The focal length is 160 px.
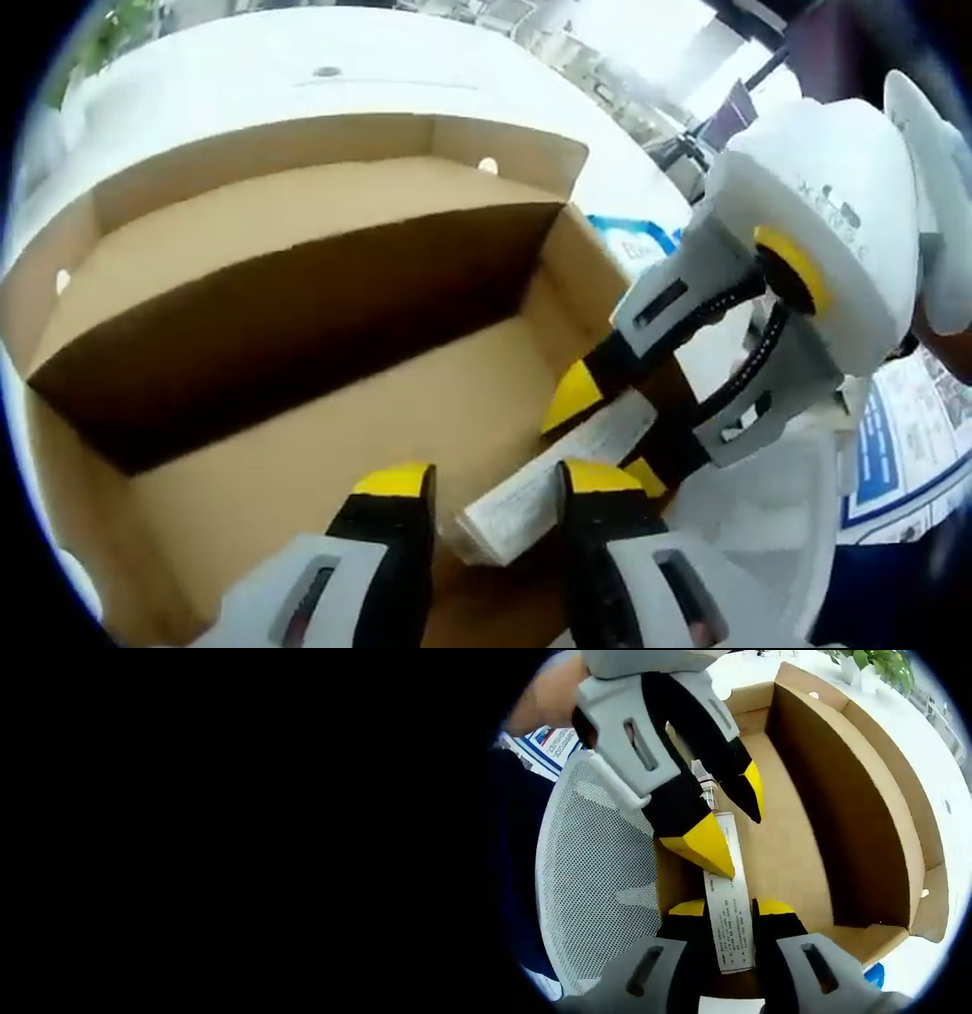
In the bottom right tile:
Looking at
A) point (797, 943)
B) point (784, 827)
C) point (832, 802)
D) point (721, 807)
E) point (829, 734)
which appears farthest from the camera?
point (721, 807)

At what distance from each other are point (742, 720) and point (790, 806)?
149 millimetres

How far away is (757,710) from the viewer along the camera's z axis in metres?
0.184

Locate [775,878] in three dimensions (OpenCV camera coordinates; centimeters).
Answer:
(4.5, 4.9, 15.0)

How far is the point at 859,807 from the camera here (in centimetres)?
9.2

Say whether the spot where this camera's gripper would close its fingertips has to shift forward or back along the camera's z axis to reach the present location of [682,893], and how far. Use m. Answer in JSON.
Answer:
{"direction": "back", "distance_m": 0.021}

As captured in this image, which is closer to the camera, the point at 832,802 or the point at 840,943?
the point at 840,943

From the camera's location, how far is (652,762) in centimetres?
5.5

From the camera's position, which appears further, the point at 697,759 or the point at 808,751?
the point at 808,751

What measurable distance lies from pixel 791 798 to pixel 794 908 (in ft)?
0.399

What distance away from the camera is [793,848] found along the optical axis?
155 millimetres

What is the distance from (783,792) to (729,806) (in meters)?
0.066

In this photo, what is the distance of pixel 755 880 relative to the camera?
0.154m

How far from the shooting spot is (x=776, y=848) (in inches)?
6.31

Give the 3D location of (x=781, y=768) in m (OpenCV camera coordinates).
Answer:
(0.067, -0.079, 0.191)

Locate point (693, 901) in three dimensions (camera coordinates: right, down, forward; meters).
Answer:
(-0.026, 0.050, 0.102)

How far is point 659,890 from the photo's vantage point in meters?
0.087

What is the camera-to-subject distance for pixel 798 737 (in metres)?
0.155

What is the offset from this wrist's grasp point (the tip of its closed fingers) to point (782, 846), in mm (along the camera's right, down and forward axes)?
(43, -37, 32)

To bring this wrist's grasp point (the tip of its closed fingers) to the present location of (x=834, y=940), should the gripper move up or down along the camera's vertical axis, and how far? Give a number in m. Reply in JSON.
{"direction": "down", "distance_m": 0.036}

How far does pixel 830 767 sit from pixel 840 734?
36mm

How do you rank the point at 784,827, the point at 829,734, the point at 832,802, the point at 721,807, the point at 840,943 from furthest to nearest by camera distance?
the point at 721,807, the point at 784,827, the point at 832,802, the point at 829,734, the point at 840,943

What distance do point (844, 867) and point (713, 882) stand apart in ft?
0.402

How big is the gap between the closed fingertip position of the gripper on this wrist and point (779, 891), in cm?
4.2

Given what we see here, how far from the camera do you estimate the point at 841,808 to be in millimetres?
117

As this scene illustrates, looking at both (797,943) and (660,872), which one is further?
(660,872)

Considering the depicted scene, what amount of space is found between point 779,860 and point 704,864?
0.325ft
